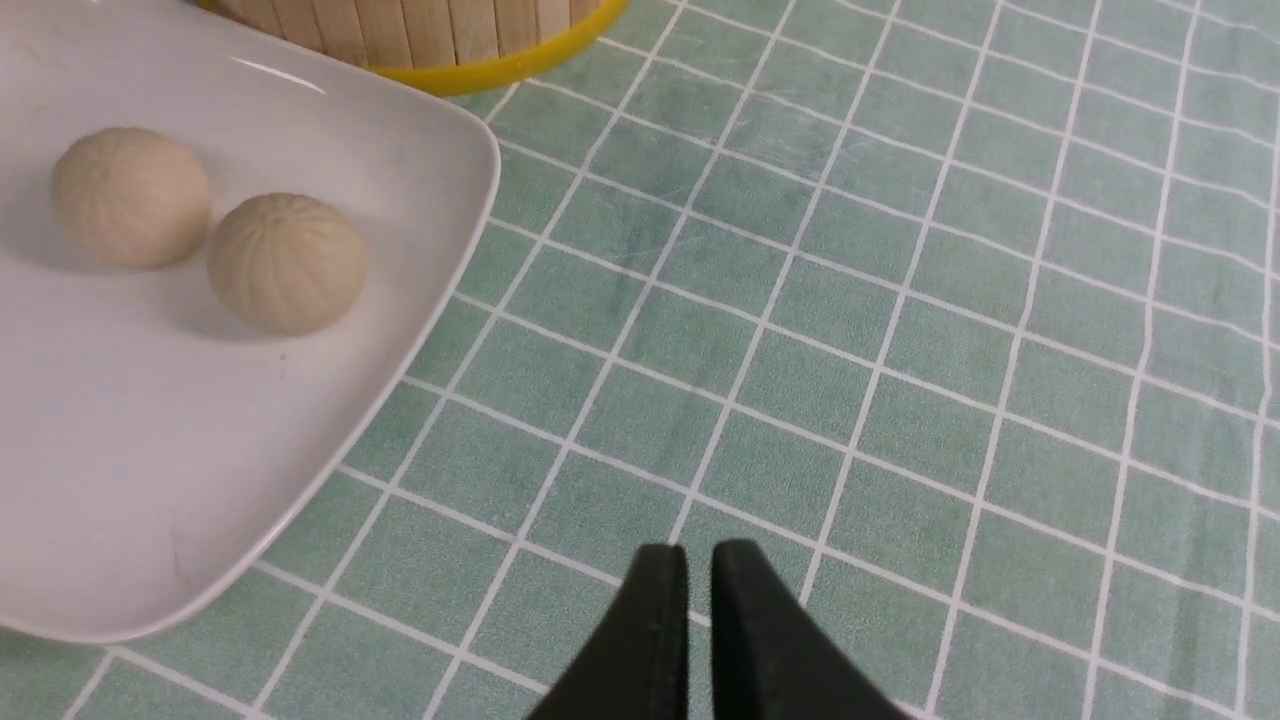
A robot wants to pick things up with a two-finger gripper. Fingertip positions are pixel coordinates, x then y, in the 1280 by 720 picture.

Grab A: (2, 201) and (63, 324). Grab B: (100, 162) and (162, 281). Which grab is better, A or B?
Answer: B

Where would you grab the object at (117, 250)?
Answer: [[34, 273], [247, 155]]

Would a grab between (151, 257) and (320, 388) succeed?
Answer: No

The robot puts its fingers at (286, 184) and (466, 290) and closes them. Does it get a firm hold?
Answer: No

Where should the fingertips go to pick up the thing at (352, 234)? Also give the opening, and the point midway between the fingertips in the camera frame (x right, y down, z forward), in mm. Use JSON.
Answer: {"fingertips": [[195, 321], [393, 245]], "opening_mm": 74, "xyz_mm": [-133, -35, 336]}

